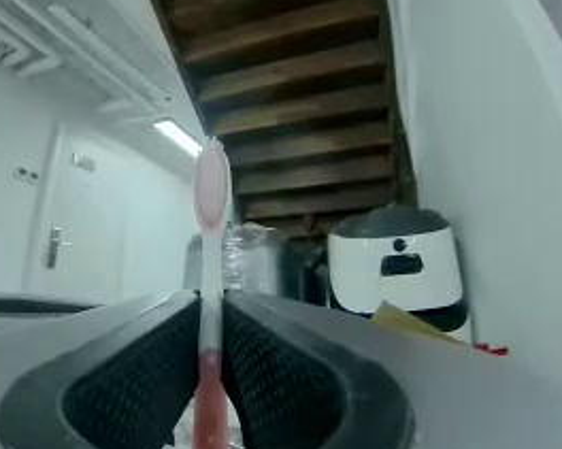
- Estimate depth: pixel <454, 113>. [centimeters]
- It's about 128.9 cm away.
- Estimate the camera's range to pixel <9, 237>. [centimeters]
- That's 179.1 cm.
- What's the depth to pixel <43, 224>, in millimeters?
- The camera is 2070 mm from pixel <43, 224>.
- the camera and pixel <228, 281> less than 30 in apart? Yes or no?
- no
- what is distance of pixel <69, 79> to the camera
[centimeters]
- Looks like 220.8 cm.
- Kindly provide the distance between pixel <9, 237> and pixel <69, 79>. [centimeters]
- It's about 145.2 cm.
